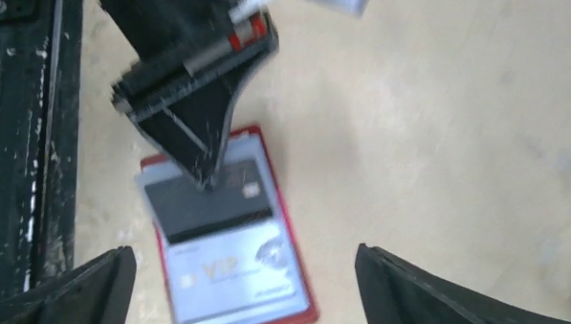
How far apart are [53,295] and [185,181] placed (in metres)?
0.212

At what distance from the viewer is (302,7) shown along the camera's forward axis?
0.386 meters

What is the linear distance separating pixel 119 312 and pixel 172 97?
13.9 centimetres

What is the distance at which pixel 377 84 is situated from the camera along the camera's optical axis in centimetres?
35.9

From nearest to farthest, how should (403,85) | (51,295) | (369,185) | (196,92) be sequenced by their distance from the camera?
(51,295) < (196,92) < (369,185) < (403,85)

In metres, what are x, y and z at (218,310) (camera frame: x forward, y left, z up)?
(0.295, 0.049, -0.106)

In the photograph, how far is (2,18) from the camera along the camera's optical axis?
37.7 centimetres

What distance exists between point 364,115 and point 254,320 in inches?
7.22

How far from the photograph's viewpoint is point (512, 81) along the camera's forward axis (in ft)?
1.175

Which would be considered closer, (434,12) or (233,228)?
(233,228)

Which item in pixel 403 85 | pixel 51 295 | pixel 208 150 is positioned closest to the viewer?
pixel 51 295

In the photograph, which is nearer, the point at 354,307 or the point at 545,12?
the point at 354,307

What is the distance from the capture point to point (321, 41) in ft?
1.227

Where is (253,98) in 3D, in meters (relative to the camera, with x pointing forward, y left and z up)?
(0.358, 0.028, 0.055)

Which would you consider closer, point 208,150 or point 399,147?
point 208,150

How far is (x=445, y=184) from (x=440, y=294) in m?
0.260

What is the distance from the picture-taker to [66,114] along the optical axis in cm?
35.8

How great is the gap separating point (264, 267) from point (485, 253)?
0.162 metres

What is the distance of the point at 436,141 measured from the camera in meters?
0.343

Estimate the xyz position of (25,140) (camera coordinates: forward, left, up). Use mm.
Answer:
(346, 230, 19)

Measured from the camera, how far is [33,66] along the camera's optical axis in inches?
14.56

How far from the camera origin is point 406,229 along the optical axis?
0.321 meters

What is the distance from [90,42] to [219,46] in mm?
227
